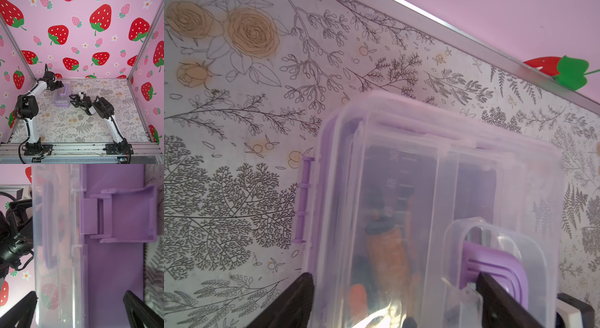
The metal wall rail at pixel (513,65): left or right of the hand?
right

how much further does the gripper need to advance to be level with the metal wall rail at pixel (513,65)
27cm

